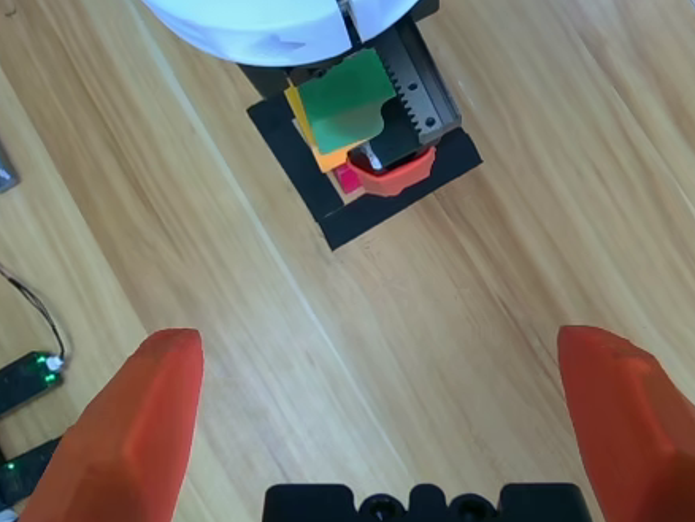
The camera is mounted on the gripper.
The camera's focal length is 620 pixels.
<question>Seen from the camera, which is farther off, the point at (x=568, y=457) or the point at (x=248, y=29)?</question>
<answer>The point at (x=568, y=457)</answer>
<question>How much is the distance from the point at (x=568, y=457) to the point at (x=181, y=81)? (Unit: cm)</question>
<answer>Roughly 31.8cm</answer>
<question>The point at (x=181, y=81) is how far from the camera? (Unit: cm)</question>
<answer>Roughly 39.1cm</answer>
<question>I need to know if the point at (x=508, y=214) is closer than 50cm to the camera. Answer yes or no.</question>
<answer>Yes</answer>
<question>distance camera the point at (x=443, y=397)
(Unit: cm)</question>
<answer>Roughly 34.7cm</answer>
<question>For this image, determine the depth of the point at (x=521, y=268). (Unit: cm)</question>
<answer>Roughly 35.5cm</answer>
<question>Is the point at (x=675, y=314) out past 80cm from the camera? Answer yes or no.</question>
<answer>No</answer>
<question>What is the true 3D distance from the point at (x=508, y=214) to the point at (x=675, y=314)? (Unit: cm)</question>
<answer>Roughly 10.9cm</answer>
